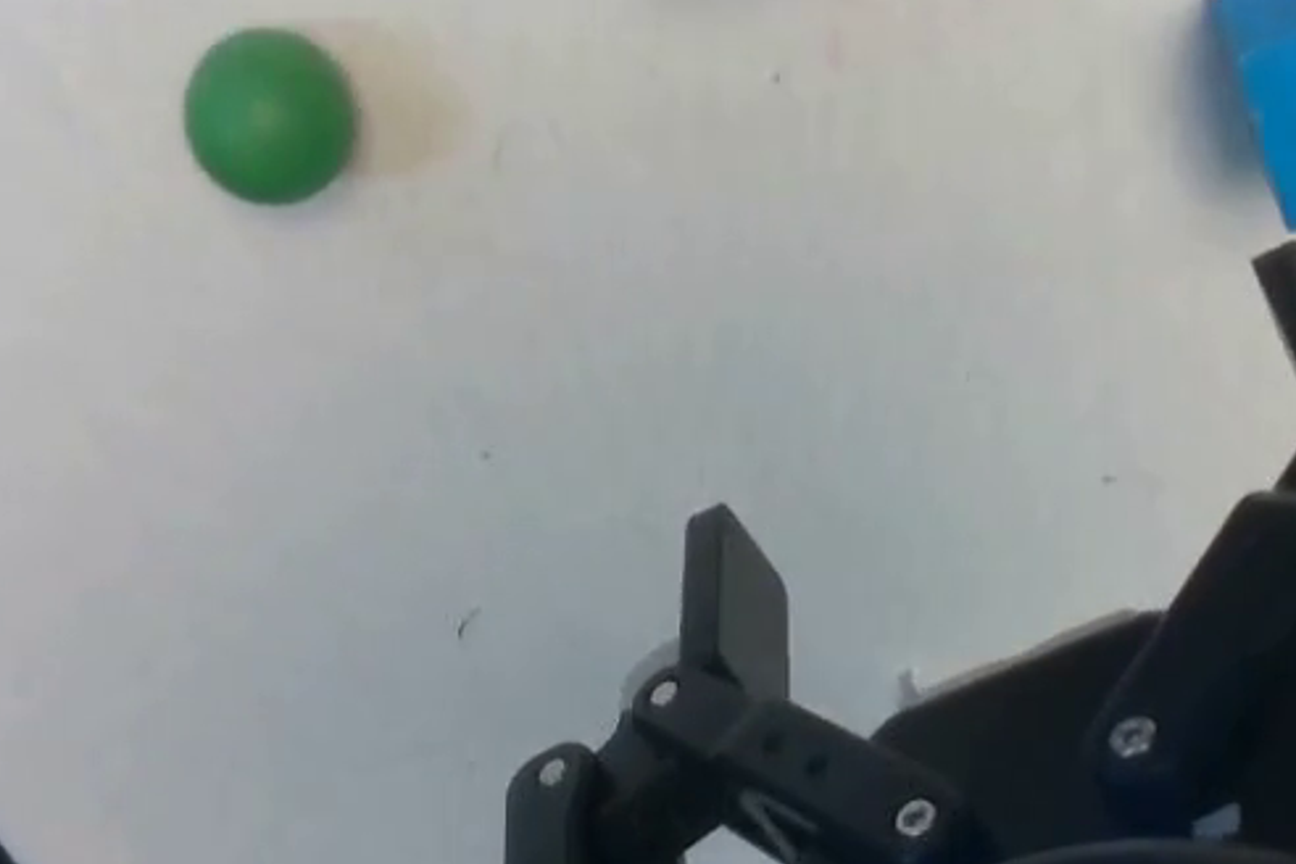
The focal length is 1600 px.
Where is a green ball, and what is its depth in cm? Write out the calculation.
Location: (272, 114)
Endpoints: (183, 115), (359, 115)
Span in pixels = 359 - 183 = 176 px
True span: about 4.4 cm
Distance = focal length * true span / span in pixels = 1600 * 4.4 / 176 = 40.0 cm
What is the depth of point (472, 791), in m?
0.613
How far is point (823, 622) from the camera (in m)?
0.552
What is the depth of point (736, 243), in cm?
46.5
